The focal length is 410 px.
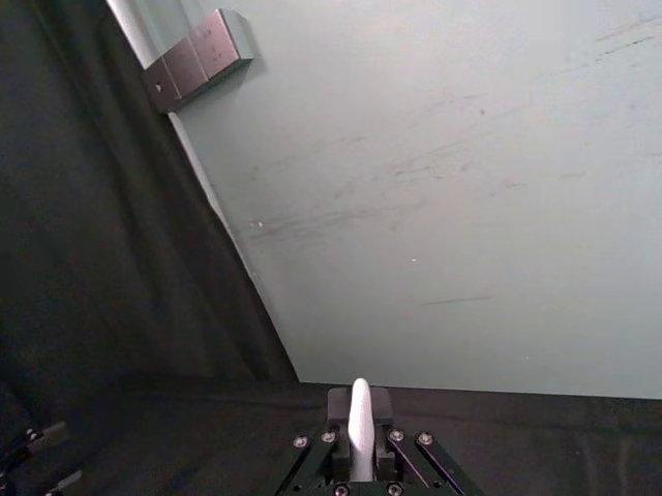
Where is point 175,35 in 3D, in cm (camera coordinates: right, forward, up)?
(-30.9, 80.6, 42.5)

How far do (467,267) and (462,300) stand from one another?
68 mm

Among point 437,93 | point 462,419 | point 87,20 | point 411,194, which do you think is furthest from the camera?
point 87,20

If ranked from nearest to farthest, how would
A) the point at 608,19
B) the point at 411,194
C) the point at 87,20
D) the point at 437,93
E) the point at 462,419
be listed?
the point at 462,419 → the point at 608,19 → the point at 437,93 → the point at 411,194 → the point at 87,20

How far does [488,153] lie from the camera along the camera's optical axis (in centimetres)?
61.3

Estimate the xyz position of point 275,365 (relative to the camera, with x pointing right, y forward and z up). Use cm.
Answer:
(-13.3, 99.3, -28.6)

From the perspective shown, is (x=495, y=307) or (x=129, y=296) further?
(x=129, y=296)

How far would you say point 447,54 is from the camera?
58.6 centimetres

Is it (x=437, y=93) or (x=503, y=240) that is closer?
(x=437, y=93)

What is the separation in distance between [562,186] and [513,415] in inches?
14.40

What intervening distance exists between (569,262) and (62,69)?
979 millimetres

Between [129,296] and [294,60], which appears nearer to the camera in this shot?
[294,60]

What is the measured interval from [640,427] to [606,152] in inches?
14.73

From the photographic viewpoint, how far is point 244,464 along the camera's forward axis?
0.455 m

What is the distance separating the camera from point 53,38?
779mm

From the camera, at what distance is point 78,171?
31.61 inches

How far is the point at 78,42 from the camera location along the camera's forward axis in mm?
800

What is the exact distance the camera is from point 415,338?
82.2 centimetres

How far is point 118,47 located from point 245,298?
1.950ft

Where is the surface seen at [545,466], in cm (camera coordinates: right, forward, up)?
(16.8, 31.5, -17.0)

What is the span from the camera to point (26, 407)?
747 mm

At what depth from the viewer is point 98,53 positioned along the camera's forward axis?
818 millimetres

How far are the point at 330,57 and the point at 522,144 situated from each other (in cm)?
33.6
